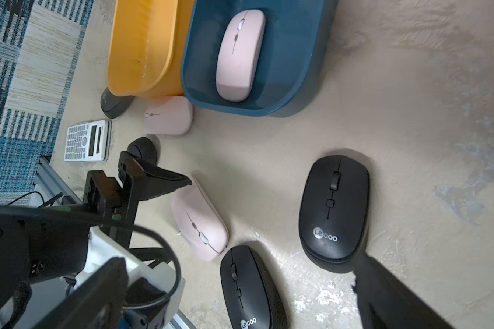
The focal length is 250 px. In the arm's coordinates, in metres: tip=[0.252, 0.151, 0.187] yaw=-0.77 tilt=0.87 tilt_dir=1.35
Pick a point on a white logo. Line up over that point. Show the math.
White logo: pixel (318, 233)
Where the gripper would land: (328, 237)
Error right in the image ≈ -0.008 m
Error up in the image ≈ 0.003 m
Image right, in the arm's axes = (cos(yaw), sin(yaw)) = (cos(-0.77), sin(-0.77)) = (0.718, -0.696)
Image up, in the arm's axes = (-sin(yaw), cos(yaw)) = (0.696, 0.718)
Move = error right * image right + error up * image up = -0.008 * (0.718, -0.696) + 0.003 * (0.696, 0.718) = (-0.004, 0.008) m
Goal = tip + move = (0.252, 0.151) + (-0.004, 0.008) = (0.248, 0.159) m
Distance to move = sqrt((-0.004)^2 + 0.008^2) = 0.009 m
Lined up to begin with (within 0.02 m)? 0.009 < 0.02, so yes
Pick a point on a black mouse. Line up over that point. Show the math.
Black mouse: pixel (252, 299)
Where the gripper would land: (328, 237)
Error right in the image ≈ -0.082 m
Error up in the image ≈ -0.062 m
Image right, in the arm's axes = (cos(yaw), sin(yaw)) = (cos(-0.77), sin(-0.77)) = (0.718, -0.696)
Image up, in the arm's axes = (-sin(yaw), cos(yaw)) = (0.696, 0.718)
Move = error right * image right + error up * image up = -0.082 * (0.718, -0.696) + (-0.062) * (0.696, 0.718) = (-0.102, 0.013) m
Goal = tip + move = (0.252, 0.151) + (-0.102, 0.013) = (0.150, 0.164) m
Distance to move = sqrt((-0.102)^2 + 0.013^2) = 0.103 m
Lined up to begin with (within 0.02 m)? 0.103 >= 0.02, so no
